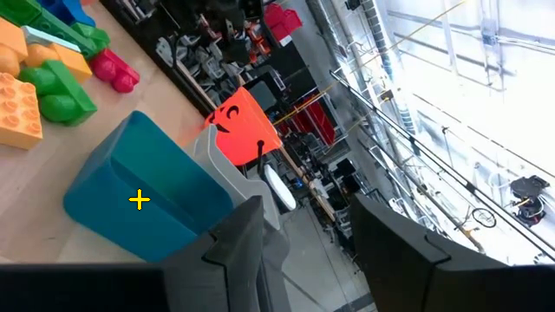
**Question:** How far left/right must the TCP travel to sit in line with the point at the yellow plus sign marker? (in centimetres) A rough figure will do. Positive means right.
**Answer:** -13

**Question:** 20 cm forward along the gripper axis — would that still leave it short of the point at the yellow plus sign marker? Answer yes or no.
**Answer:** No

